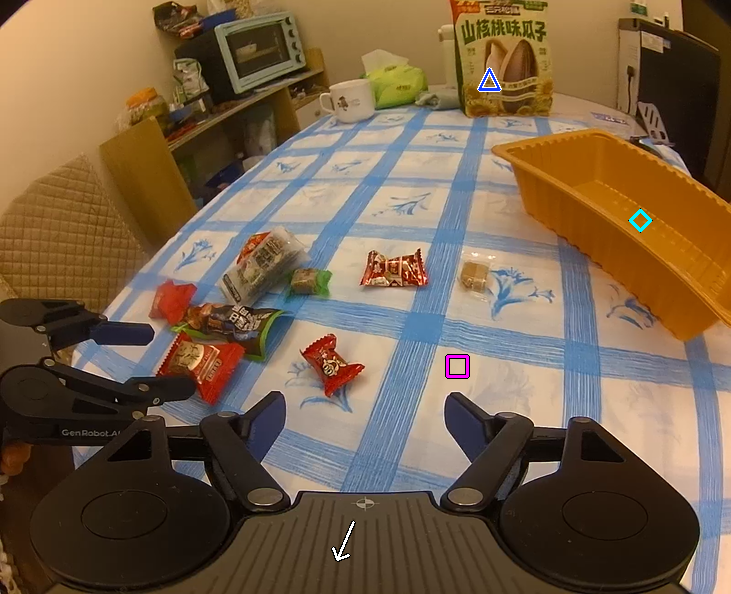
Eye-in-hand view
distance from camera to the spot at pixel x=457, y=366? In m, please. 0.220 m
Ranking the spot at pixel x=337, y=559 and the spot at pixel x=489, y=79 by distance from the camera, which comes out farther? the spot at pixel x=489, y=79
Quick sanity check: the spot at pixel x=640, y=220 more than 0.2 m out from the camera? yes
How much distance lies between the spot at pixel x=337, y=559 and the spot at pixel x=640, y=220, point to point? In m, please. 0.424 m
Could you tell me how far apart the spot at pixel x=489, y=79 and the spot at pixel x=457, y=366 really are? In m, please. 0.555 m
